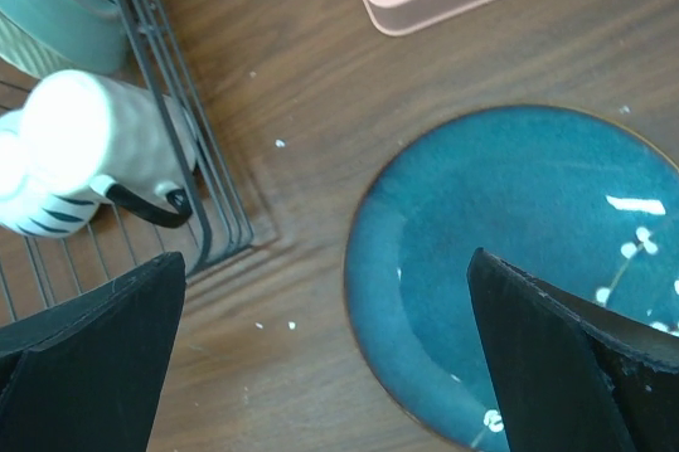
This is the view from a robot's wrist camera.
Prompt: In the picture, is moving to the plate near 556,189 from the centre a move towards or away from the right edge?
Response: towards

Prompt: If the left side of the image is trimmed away right up to the gripper, is the cream mug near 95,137 removed?
Response: yes

Prompt: A person stands in front of the camera, facing it. Which of their hands, right or left, is farther from the cream mug?
Response: left

